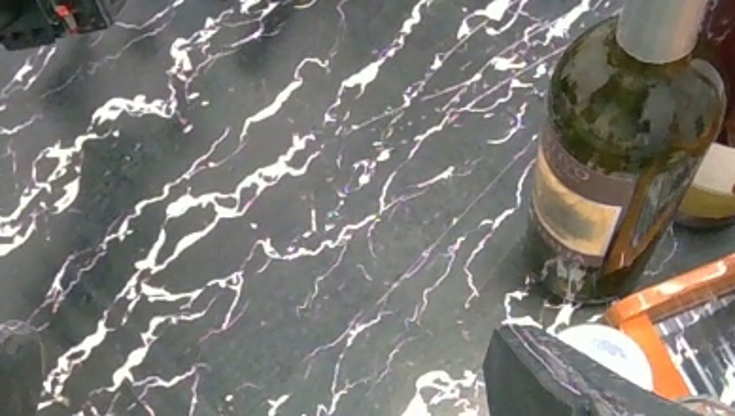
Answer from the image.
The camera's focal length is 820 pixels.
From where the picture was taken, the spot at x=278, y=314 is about 0.53 metres away.
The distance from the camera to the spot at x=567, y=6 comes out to 0.61 metres.
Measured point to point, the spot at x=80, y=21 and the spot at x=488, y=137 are 0.29 metres apart.
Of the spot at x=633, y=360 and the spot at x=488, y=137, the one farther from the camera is the spot at x=488, y=137.
